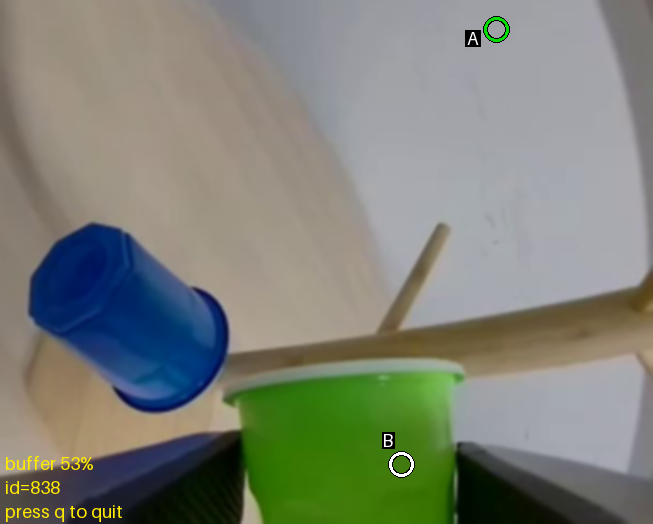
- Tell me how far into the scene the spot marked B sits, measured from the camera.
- 50 millimeters
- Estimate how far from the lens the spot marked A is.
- 477 millimeters
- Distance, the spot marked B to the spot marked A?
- 692 millimeters
